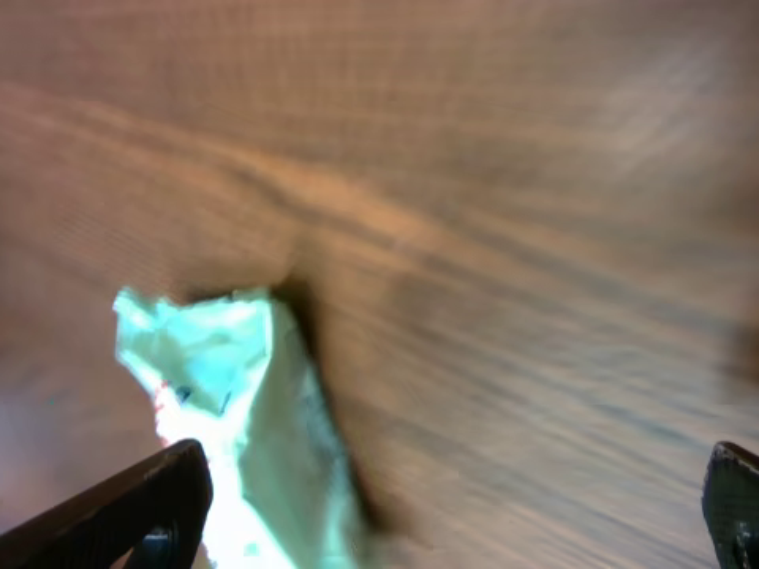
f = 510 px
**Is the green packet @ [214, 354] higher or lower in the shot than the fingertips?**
Higher

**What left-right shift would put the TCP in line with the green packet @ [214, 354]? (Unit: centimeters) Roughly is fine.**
Left by 7 cm

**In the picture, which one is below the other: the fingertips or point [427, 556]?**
Point [427, 556]

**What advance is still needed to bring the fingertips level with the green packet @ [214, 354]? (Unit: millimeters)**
62 mm

